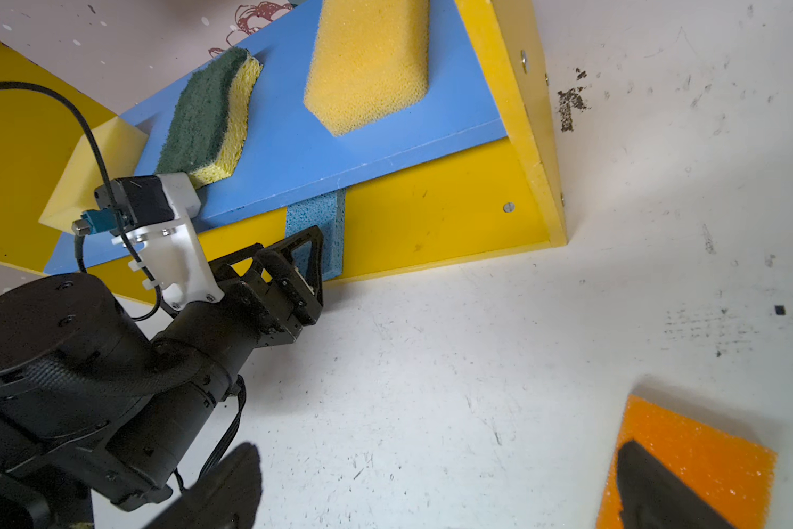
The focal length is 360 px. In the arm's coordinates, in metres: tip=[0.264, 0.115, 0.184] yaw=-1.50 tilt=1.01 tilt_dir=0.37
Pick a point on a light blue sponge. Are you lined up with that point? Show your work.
Light blue sponge: pixel (336, 216)
Going straight down, the gripper lands at: (554, 460)
Error right in the image: about -0.192 m
Error up in the image: about 0.212 m
Image right, in the arm's axes = (cos(yaw), sin(yaw)) = (cos(-1.50), sin(-1.50)) = (0.071, -0.997)
Image up, in the arm's axes = (-sin(yaw), cos(yaw)) = (0.997, 0.071)
Move = error right * image right + error up * image up = -0.192 * (0.071, -0.997) + 0.212 * (0.997, 0.071) = (0.198, 0.206) m
Target = tip + move = (0.264, 0.115) + (0.198, 0.206) = (0.462, 0.321) m
Distance to move = sqrt(0.198^2 + 0.206^2) = 0.286 m
Lined up (within 0.02 m)? 0.286 >= 0.02, so no
